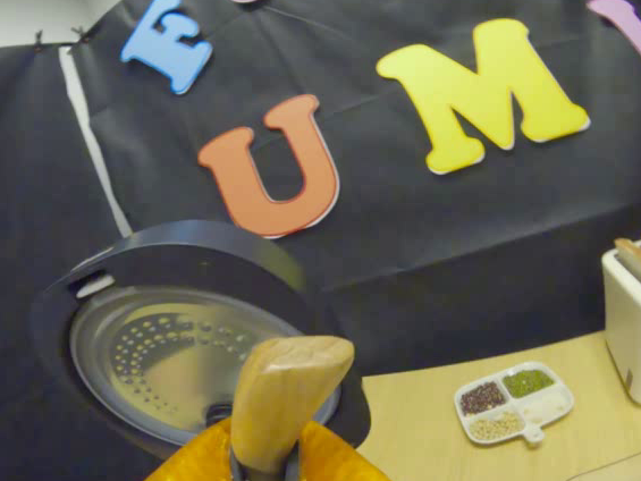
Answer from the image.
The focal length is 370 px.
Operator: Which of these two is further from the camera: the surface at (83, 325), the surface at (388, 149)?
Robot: the surface at (388, 149)
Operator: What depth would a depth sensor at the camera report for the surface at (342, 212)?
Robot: 71.8 cm
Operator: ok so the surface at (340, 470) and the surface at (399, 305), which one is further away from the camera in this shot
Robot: the surface at (399, 305)
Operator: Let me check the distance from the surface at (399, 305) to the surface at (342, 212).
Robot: 23.8 cm
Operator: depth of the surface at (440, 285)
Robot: 67.6 cm
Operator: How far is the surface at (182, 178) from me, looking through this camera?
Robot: 74.5 cm
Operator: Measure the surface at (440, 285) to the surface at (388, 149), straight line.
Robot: 30.9 cm
